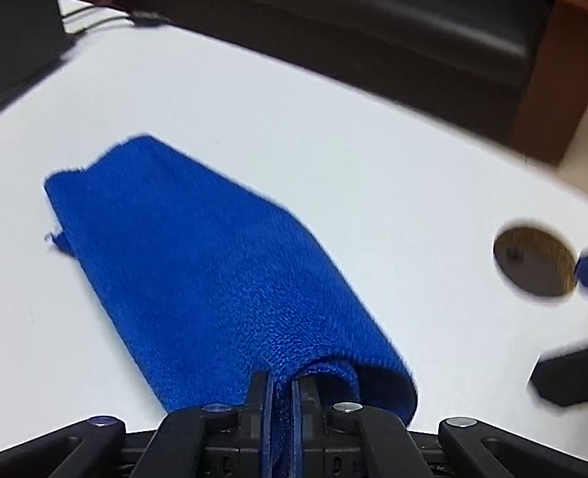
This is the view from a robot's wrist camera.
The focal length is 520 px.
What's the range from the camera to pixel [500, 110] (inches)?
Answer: 55.2 in.
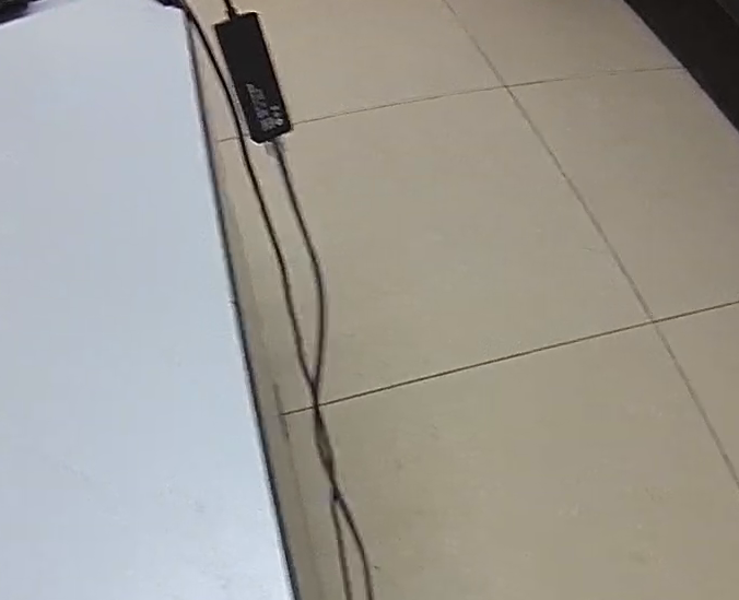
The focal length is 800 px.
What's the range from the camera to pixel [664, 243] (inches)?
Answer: 51.2 in.
